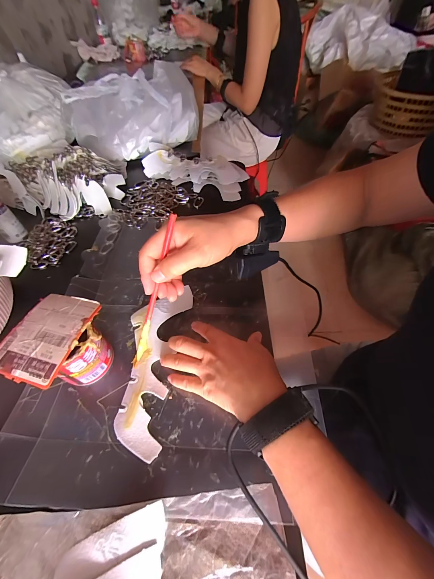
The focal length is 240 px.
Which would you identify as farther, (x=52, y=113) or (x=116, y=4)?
(x=116, y=4)

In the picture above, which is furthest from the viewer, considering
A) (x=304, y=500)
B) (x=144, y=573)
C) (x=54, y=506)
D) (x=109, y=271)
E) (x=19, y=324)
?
(x=109, y=271)

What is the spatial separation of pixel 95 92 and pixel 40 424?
71.4 cm

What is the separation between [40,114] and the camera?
0.58 meters

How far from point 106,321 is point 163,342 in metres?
0.09

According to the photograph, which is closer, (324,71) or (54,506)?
(54,506)

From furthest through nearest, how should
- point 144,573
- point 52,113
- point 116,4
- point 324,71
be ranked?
1. point 324,71
2. point 116,4
3. point 52,113
4. point 144,573

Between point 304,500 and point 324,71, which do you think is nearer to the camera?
point 304,500

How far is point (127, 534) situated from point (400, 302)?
1263 millimetres

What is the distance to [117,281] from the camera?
395mm

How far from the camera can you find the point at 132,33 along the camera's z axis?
1.40 meters

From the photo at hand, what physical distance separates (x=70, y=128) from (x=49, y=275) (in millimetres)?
437

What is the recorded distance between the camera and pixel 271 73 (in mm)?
918

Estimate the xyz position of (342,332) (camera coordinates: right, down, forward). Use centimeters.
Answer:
(57.8, 19.6, 112.0)

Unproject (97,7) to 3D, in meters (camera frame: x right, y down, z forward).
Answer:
(-0.630, -1.477, 1.282)

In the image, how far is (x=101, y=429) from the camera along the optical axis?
0.27m

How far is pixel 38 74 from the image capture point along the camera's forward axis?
61.6 centimetres

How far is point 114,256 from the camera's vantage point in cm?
43.1

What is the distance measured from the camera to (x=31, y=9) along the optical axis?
907mm

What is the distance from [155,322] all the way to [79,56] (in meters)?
1.56

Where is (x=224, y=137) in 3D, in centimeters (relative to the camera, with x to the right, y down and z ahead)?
(3.4, -69.6, 112.0)

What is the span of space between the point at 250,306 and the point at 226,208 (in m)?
0.25

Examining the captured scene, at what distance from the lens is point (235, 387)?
22.5 cm
